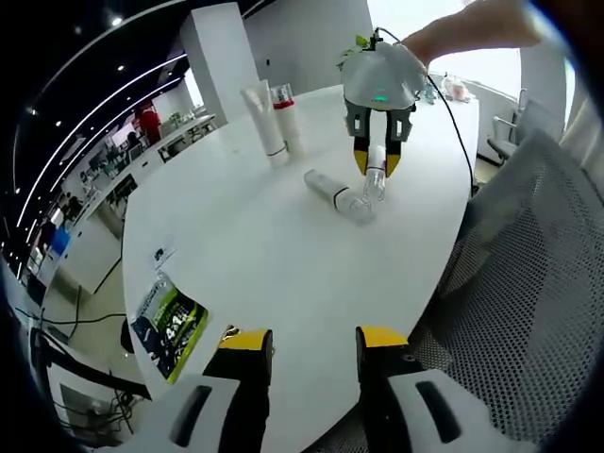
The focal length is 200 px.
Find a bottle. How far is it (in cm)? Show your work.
Position in the image: (353, 207)
Opposite edges: (332, 205), (346, 186)
Size in pixels = √((346 − 332)² + (205 − 186)²) = 24 px
Actual size ≈ 3.2 cm
Distance from the camera = focal length × actual size ÷ size in pixels = 200 × 3.2 ÷ 24 = 26.7 cm
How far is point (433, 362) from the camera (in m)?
0.13
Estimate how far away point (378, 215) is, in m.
0.25
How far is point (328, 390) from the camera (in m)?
0.13
